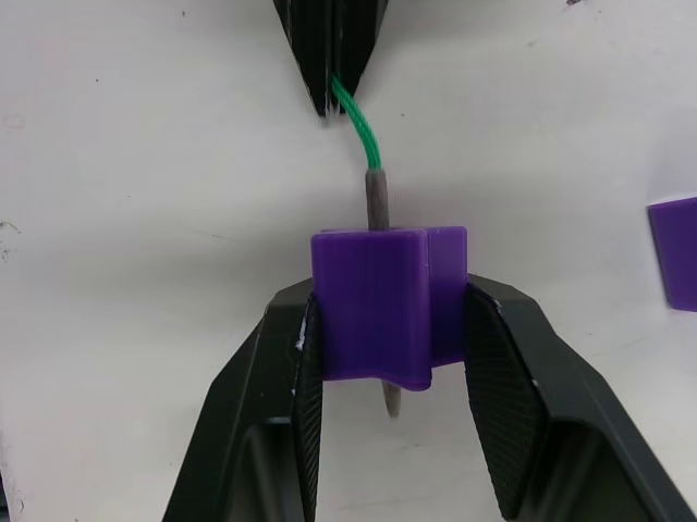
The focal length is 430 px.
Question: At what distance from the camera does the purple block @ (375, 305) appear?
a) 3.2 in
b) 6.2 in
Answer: a

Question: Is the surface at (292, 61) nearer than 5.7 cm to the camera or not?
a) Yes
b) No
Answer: b

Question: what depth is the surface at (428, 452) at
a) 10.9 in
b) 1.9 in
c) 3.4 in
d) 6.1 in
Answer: c

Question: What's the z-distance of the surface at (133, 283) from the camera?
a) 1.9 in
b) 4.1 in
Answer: b

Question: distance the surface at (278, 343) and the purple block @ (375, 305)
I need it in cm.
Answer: 2.0 cm.

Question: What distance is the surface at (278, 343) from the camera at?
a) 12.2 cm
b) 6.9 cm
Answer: b

